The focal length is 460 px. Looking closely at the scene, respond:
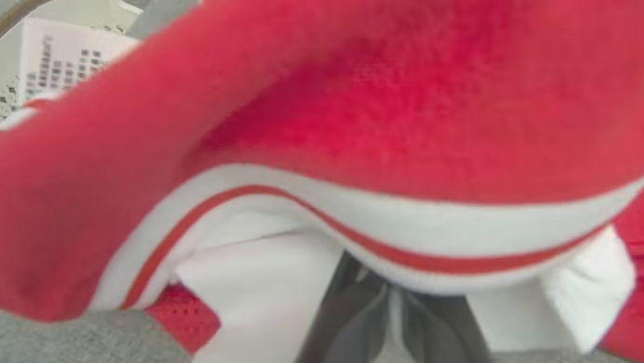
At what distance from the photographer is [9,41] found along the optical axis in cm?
46.3

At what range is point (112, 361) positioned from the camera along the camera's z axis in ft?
0.448

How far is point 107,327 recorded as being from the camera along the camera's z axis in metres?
0.141

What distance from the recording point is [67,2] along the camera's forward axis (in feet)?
1.615
